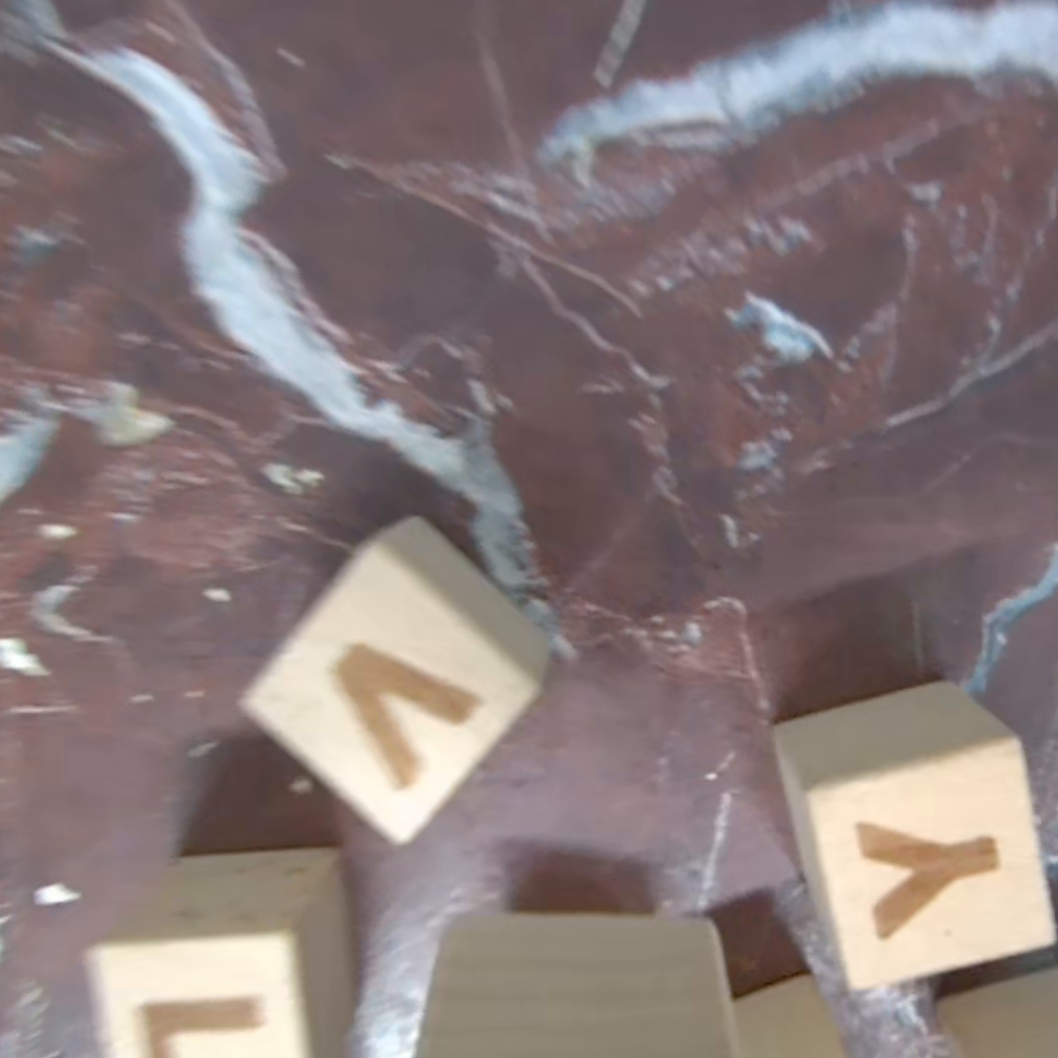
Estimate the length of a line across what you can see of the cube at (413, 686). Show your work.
Actual size ≈ 3.0 cm
Opposite edges: (315, 602), (488, 751)
Size in pixels = √((488 - 315)² + (751 - 602)²) = 228 px
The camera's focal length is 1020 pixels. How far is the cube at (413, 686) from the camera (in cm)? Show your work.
Distance from the camera = focal length × actual size / size in pixels = 1020 × 3.0 / 228 = 13.4 cm
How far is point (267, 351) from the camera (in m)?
0.16
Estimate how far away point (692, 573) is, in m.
0.17
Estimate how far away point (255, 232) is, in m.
0.16
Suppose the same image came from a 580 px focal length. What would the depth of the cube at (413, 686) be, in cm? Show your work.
Distance from the camera = focal length × actual size / size in pixels = 580 × 3.0 / 228 = 7.6 cm
